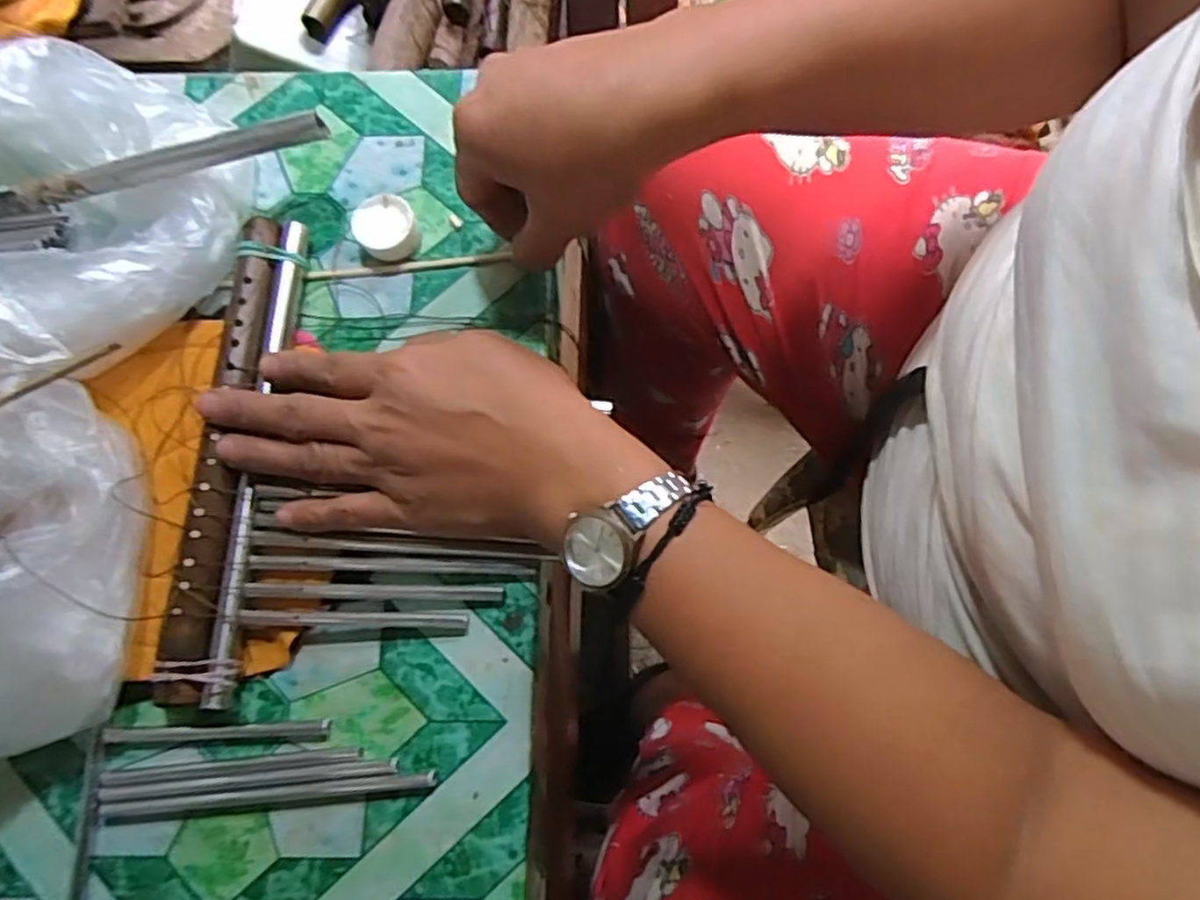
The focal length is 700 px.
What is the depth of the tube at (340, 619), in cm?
31.3
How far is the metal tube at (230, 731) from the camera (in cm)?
30.5
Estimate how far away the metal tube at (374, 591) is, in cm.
31.4
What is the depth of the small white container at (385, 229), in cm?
35.7
